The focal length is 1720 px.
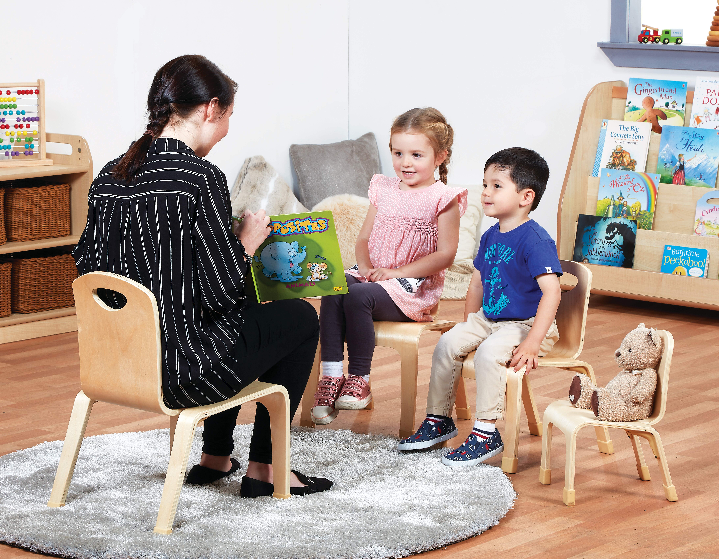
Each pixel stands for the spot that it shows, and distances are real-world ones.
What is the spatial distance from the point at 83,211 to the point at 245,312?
144 inches

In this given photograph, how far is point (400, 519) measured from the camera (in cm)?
347

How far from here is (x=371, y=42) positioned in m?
9.85

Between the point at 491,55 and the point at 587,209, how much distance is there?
126cm

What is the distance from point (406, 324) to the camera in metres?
4.57

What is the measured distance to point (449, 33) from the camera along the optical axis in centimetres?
923

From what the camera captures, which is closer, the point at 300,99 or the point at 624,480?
the point at 624,480

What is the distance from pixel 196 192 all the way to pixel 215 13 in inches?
217

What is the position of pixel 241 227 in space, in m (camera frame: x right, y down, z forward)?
(-0.24, -0.11, 3.52)

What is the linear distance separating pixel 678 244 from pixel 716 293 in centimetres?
37

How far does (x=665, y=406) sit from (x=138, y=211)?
1.35m

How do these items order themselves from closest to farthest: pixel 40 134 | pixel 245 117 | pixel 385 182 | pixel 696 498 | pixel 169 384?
pixel 169 384, pixel 696 498, pixel 385 182, pixel 40 134, pixel 245 117

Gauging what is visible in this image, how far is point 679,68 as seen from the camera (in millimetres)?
7784

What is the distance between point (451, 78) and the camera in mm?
9265

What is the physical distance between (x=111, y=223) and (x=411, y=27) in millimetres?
6455

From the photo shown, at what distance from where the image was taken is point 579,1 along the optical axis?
8.26m

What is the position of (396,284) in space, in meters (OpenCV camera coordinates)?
(0.10, 0.01, 4.61)

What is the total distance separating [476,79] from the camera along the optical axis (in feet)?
29.8

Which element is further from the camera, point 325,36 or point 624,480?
point 325,36

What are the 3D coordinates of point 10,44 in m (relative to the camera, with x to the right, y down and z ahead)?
(-1.41, -0.95, 6.92)

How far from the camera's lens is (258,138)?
29.9 ft

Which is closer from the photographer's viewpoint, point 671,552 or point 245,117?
point 671,552

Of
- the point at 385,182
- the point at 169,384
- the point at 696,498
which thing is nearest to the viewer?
the point at 169,384
